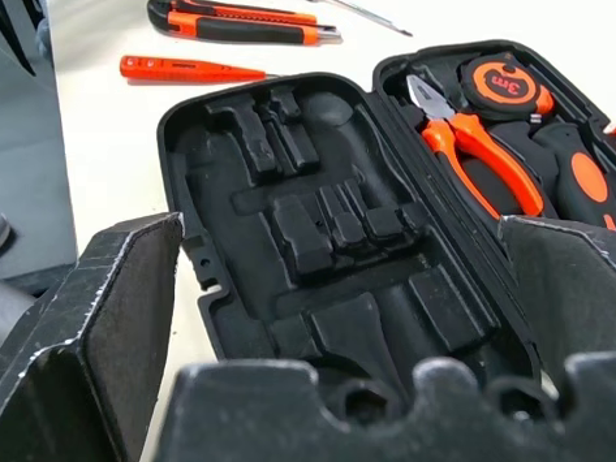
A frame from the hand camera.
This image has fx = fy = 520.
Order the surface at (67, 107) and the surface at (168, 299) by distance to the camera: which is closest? the surface at (168, 299)
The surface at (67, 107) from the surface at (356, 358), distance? approx. 267 mm
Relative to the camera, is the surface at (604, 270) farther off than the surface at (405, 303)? no
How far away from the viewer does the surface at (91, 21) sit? approx. 416 mm
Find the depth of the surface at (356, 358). approx. 248 mm
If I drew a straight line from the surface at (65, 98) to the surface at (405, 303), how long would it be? approx. 277 mm
